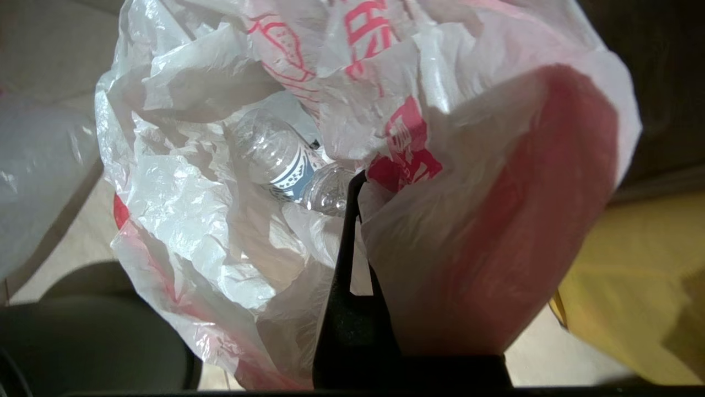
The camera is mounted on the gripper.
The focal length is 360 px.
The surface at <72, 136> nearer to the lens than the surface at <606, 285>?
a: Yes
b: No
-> b
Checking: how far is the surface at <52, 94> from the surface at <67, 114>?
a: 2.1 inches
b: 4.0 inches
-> a
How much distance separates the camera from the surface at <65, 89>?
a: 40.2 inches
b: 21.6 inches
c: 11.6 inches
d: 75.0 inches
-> b
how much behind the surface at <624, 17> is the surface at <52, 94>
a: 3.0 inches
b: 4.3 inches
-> b
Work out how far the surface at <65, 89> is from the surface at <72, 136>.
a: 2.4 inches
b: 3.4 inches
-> b
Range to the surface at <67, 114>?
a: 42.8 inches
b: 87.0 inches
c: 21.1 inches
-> c
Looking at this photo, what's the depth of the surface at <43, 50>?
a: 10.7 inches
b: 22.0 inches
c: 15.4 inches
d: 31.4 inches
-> b
